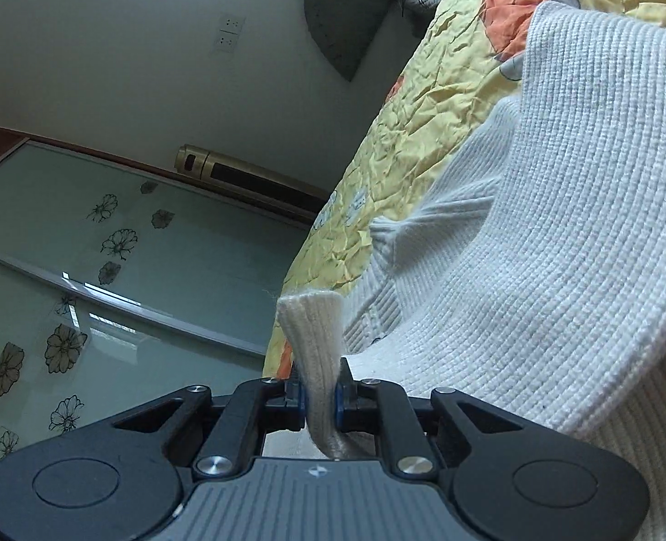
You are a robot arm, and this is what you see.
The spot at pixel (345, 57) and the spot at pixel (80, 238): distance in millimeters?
1280
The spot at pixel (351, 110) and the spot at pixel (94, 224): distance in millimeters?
1181
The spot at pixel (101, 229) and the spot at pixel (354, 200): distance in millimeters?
1160
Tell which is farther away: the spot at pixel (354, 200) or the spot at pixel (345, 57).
spot at pixel (345, 57)
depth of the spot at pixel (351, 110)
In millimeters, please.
1325
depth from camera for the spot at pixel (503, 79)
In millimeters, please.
220
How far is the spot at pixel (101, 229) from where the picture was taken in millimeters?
1162
